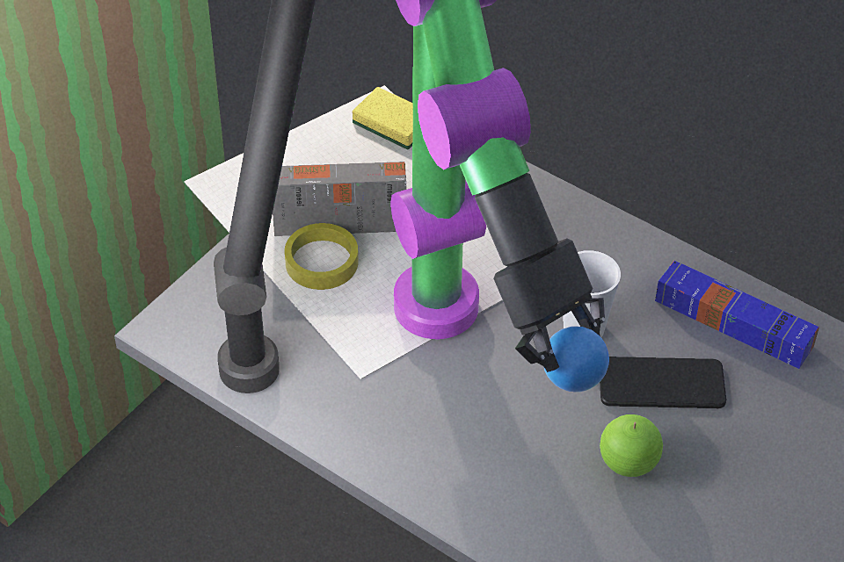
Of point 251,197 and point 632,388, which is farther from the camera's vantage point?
point 632,388

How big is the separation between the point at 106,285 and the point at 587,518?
1051 mm

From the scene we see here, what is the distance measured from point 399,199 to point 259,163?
24.6 centimetres

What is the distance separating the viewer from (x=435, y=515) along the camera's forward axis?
6.491ft

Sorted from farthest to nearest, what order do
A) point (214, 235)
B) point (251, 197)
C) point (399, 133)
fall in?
point (214, 235) > point (399, 133) > point (251, 197)

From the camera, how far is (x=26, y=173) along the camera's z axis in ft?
7.987

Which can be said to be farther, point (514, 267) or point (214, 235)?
point (214, 235)

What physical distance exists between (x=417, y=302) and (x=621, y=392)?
0.272 metres

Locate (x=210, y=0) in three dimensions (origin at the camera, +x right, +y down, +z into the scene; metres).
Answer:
(-0.448, -0.596, 3.707)

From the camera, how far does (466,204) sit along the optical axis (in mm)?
2024

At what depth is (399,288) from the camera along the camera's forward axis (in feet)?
7.076

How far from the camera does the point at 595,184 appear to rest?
3.350m

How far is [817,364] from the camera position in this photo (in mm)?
2129

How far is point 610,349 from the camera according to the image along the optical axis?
2.143 metres

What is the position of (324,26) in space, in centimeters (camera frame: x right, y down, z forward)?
(-20.3, -53.2, 365.3)

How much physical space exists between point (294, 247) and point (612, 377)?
1.450ft

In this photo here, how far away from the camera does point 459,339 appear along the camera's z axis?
7.059 ft

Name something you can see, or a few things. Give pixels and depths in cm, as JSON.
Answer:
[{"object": "phone", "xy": [664, 383], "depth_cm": 209.8}]
